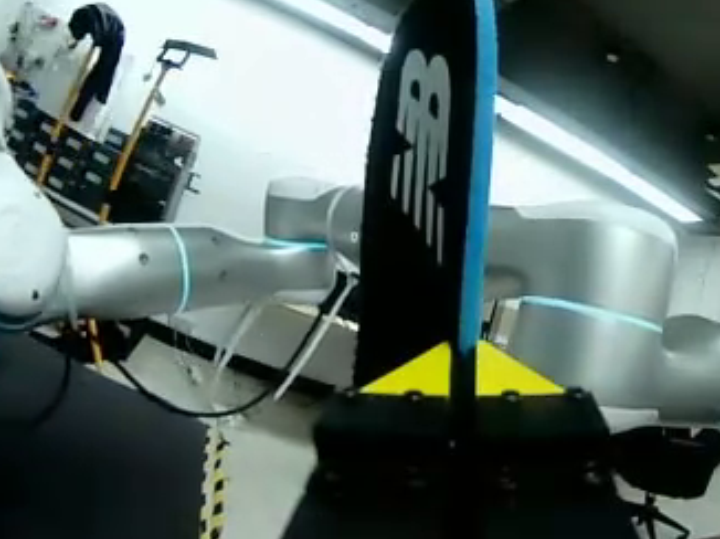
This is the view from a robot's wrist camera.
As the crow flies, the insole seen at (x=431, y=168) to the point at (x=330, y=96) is 307 centimetres.
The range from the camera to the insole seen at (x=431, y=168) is 14 centimetres.
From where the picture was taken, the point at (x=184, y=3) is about 269 centimetres away.
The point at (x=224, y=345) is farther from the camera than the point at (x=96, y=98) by 89 centimetres.
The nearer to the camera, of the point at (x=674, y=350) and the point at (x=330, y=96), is the point at (x=674, y=350).
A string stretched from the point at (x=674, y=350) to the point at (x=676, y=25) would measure 303 centimetres.
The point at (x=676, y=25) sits 219 centimetres from the camera.
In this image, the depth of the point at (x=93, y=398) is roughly 75 centimetres.
